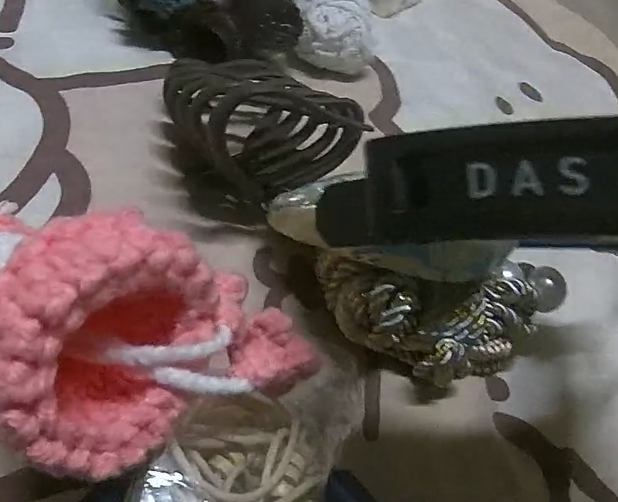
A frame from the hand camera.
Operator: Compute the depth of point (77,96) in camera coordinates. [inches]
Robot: Point (77,96) sits about 9.1 inches away.
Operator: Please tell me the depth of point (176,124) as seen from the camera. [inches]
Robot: I'd say 8.5 inches.
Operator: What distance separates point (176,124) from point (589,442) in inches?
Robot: My estimate is 8.7 inches.
